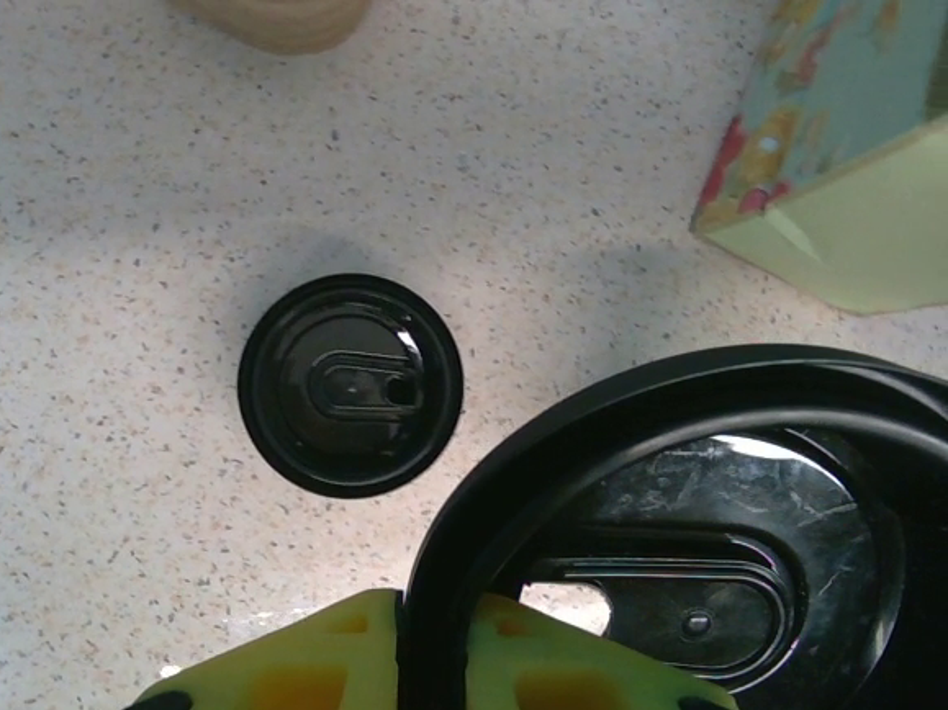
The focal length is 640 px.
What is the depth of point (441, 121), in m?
0.315
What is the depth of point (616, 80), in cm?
32.8
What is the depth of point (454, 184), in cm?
31.7
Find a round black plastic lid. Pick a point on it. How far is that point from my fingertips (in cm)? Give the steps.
Where the fingertips would meet: at (432, 625), depth ≈ 9.3 cm
Round black plastic lid: at (349, 372), depth ≈ 27.0 cm
Ahead = object depth - fingertip depth = 27.0 - 9.3 = 17.7 cm
Right of the fingertips ≈ -3.3 cm
Down from the fingertips ≈ -4.3 cm
Distance = √(ahead² + right² + down²) = √(17.7² + (-3.3)² + (-4.3)²) = 18.5 cm
